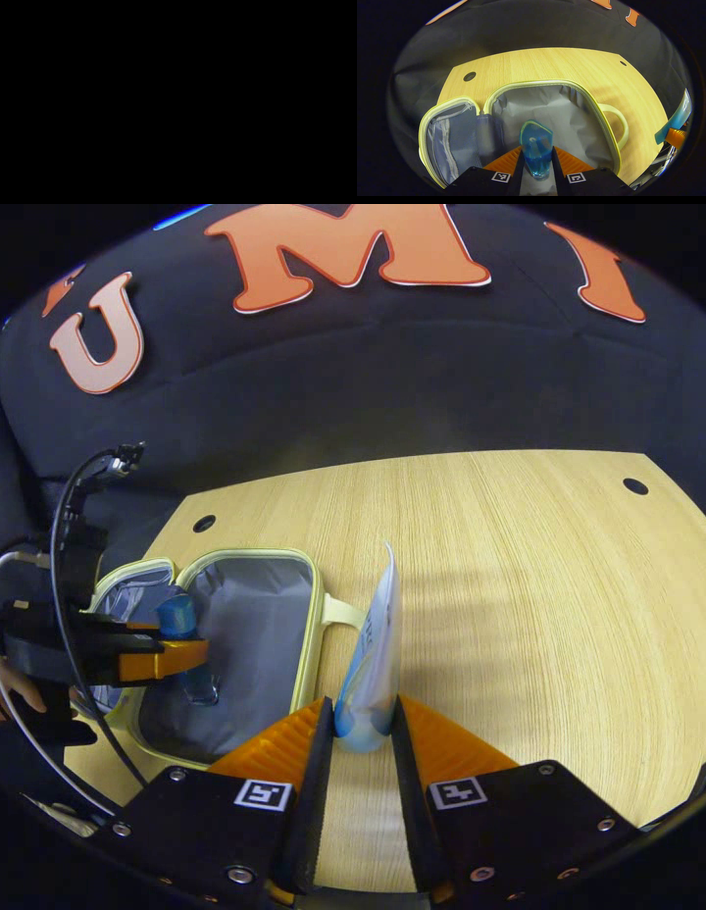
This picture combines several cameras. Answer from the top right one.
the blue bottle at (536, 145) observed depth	126 millimeters
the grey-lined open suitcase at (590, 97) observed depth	188 millimeters
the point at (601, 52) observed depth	476 millimeters
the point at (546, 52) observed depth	439 millimeters
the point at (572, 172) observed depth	63 millimeters
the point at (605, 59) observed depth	427 millimeters
